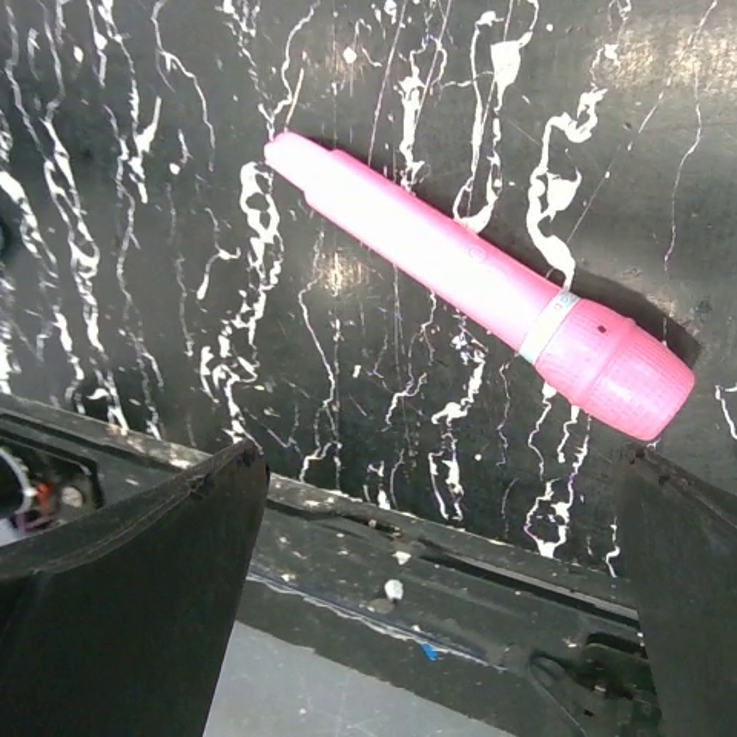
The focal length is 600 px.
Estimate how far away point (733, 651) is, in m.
0.088
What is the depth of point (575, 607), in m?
0.354
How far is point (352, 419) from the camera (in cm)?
36.9
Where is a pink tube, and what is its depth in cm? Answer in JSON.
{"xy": [475, 298], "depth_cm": 27.3}
